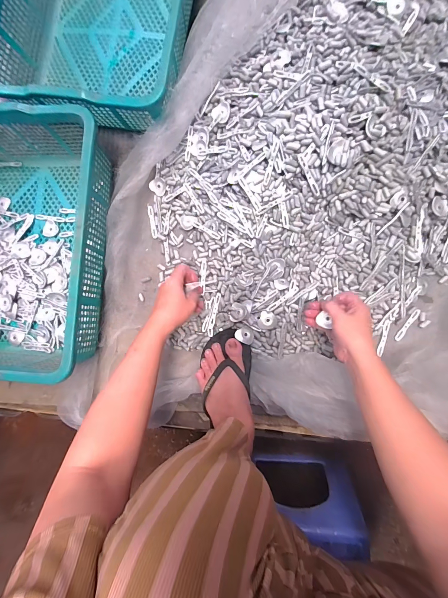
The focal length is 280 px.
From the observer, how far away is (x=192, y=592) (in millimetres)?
162

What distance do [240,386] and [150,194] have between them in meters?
0.425

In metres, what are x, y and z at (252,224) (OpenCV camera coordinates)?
(0.054, -0.139, 0.529)

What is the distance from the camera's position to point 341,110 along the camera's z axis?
42.8 centimetres

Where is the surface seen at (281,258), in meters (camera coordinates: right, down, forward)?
(0.106, -0.075, 0.524)

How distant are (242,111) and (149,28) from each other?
0.318m

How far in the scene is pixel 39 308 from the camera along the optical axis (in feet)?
1.899

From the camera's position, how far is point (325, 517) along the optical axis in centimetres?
47.3

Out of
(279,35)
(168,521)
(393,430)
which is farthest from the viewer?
(279,35)

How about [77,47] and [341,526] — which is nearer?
[341,526]

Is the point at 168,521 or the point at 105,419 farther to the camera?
the point at 105,419

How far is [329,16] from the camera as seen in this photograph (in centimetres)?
46.3

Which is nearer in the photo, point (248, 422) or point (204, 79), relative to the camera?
point (248, 422)

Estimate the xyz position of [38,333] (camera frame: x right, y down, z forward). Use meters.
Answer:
(-0.385, 0.071, 0.586)

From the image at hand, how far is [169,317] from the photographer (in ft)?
1.386

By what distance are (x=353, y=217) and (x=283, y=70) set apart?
0.274 metres

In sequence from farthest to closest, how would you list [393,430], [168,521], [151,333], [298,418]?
[298,418]
[151,333]
[393,430]
[168,521]

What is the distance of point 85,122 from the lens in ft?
1.587

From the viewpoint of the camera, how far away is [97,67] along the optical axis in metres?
0.612

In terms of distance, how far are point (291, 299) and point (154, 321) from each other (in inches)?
9.84

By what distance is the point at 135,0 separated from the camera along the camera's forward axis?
0.603 m

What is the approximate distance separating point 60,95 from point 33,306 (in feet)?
1.304

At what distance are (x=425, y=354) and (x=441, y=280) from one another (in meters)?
0.141
